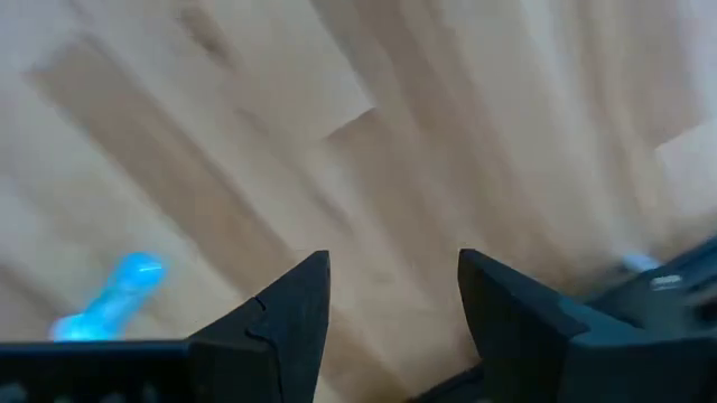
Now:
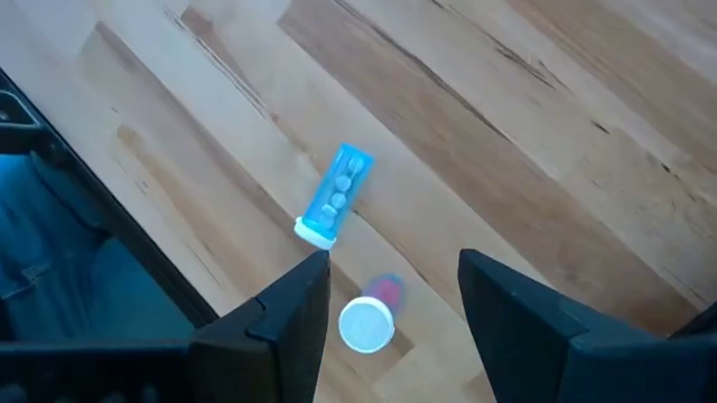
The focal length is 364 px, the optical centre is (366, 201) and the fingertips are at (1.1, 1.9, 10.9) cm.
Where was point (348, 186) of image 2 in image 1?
[138, 290]
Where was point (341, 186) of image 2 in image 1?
[129, 289]
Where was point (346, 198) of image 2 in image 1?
[136, 300]
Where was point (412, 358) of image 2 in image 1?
out of view
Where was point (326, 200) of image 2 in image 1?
[113, 298]
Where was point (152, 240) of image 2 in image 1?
out of view
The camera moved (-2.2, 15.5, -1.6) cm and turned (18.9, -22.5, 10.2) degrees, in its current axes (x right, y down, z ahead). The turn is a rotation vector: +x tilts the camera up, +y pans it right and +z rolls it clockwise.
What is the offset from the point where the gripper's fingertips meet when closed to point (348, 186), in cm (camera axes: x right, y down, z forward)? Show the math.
In image 1: (138, 290)
Lens distortion: small
Corrected for the turn = (138, 290) rotated by (-18.9, 22.5, -10.2) degrees = (315, 438)
Shift in y = 438 − 186 = 252 px
Pixels from centre = 438 − 201 = 237 px
Depth = (focal length × move down − pixels from centre × move ahead) ÷ shift = (364 × 15.5 − 237 × (-1.6)) ÷ 252 = (5642 − (-379.2)) ÷ 252 = 6021.2 ÷ 252 = 23.9 cm
Right of the camera = (x − centre x) × depth ÷ focal length = (348 − 366) × 23.9 ÷ 364 = -1.2 cm
Down from the camera = (y − centre y) × depth ÷ focal length = (186 − 201) × 23.9 ÷ 364 = -1.0 cm
From the fingertips = (right, down, depth) − fingertips = (-1.2, -1.0, 23.9) − (1.1, 1.9, 10.9) = (-2.3, -2.9, 13.0) cm
Is that point where the fingertips would close? no
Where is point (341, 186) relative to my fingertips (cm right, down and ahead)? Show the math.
In image 1: (129, 289)
Lens distortion: small
Corrected for the turn = (129, 289) rotated by (-18.9, 22.5, -10.2) degrees = (307, 437)
Shift in y = 437 − 186 = 251 px
Pixels from centre = 437 − 201 = 236 px
Depth = (focal length × move down − pixels from centre × move ahead) ÷ shift = (364 × 15.5 − 236 × (-1.6)) ÷ 251 = (5642 − (-377.6)) ÷ 251 = 6019.6 ÷ 251 = 24.0 cm
Right of the camera = (x − centre x) × depth ÷ focal length = (341 − 366) × 24.0 ÷ 364 = -1.6 cm
Down from the camera = (y − centre y) × depth ÷ focal length = (186 − 201) × 24.0 ÷ 364 = -1.0 cm
From the fingertips = (right, down, depth) − fingertips = (-1.6, -1.0, 24.0) − (1.1, 1.9, 10.9) = (-2.7, -2.9, 13.1) cm
Is that point where the fingertips would close? no
